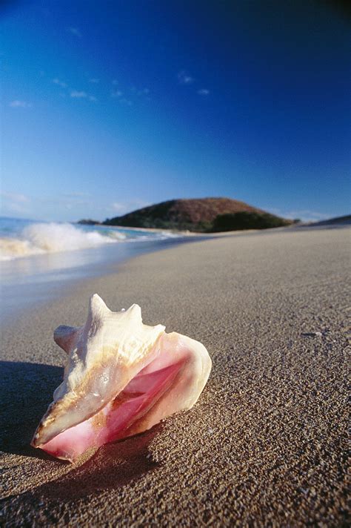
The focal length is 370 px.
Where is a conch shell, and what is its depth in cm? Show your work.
Position in the image: (118, 380)
Edges: (32, 440), (186, 337)
Span in pixels = √((186 − 32)² + (440 − 337)²) = 185 px
Actual span ≈ 19.0 cm
Distance from the camera = focal length × actual span / span in pixels = 370 × 19.0 / 185 = 38.0 cm
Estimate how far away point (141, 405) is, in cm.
39.5
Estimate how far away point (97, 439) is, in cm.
36.8
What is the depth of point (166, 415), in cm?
39.3
